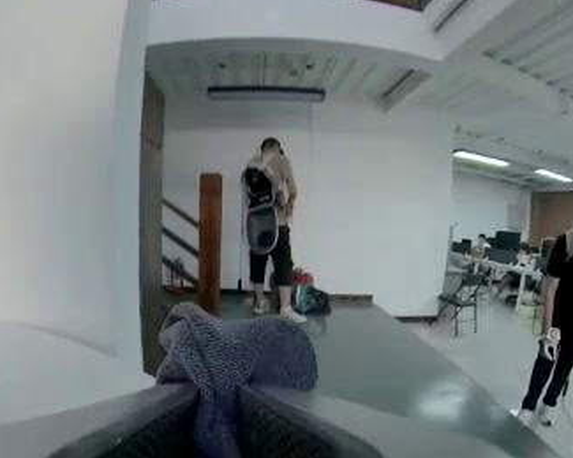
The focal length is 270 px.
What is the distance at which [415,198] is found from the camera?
133.76 inches

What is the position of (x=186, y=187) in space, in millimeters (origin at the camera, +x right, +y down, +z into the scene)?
(-1213, -531, 3098)

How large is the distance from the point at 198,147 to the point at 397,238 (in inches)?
107.19

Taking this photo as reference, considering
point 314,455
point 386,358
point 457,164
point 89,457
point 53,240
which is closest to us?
point 89,457

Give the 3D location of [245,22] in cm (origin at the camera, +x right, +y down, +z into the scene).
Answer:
(-23.4, -161.2, 180.2)

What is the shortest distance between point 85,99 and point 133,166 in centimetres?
15.6

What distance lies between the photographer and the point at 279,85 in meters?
3.07

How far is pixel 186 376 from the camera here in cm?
9.4

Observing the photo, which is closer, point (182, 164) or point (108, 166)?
point (108, 166)

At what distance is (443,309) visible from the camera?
346.7 cm

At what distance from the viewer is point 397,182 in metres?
3.37

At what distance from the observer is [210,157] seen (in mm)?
3123

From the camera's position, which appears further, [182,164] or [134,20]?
[182,164]

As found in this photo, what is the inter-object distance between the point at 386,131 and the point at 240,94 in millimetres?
1851

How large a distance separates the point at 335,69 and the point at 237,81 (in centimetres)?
112.0

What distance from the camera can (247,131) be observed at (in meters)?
3.16

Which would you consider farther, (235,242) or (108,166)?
(235,242)

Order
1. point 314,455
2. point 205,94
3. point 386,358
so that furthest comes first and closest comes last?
point 205,94
point 386,358
point 314,455

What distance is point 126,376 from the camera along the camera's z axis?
291 mm

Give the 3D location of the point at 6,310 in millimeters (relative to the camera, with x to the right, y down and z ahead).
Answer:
(-572, 162, 342)

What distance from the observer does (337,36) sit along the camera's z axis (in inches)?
74.78

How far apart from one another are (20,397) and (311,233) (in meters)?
3.16

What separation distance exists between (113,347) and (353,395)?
5.221 feet
